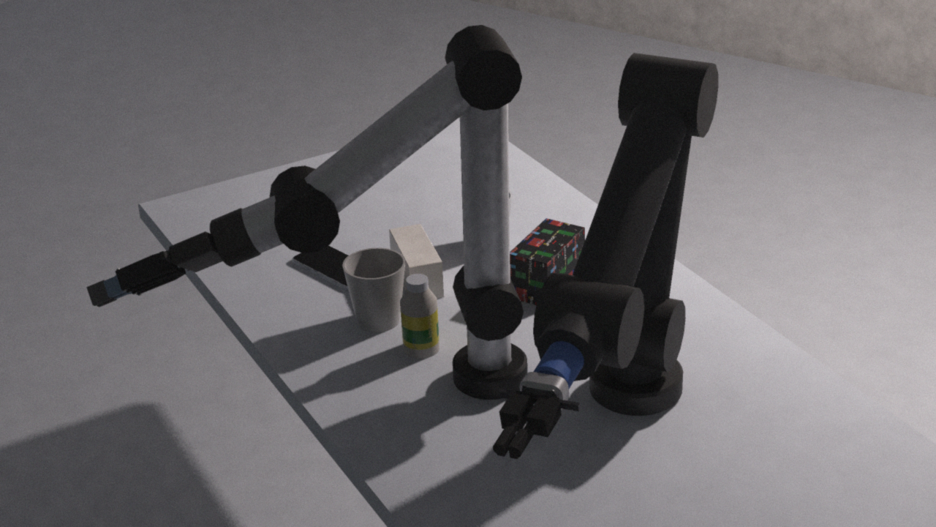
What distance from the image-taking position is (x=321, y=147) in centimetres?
422.3

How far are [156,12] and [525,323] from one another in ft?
11.24

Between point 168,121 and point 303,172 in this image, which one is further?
point 168,121

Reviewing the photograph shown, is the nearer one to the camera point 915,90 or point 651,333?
point 651,333

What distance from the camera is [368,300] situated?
211.0cm

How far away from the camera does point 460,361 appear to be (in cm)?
201.0

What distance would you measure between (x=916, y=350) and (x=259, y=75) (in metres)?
2.33

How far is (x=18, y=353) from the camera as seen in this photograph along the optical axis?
11.003 feet

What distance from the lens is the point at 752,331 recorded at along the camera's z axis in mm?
2112

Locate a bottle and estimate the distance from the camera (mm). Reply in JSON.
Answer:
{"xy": [419, 318], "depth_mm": 2050}

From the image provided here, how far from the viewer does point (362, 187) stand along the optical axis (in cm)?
179.8

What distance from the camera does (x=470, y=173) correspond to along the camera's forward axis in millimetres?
1847

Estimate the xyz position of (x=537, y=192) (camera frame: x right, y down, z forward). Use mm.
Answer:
(117, -120, 2505)

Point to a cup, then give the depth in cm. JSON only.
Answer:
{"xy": [375, 287], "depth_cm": 209.5}

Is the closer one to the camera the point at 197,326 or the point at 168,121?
the point at 197,326

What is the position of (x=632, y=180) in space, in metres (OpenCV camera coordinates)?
(0.198, -0.100, 1.782)

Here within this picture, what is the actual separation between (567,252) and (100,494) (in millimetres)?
1211

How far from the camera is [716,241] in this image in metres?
3.68

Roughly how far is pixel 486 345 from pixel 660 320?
237 mm
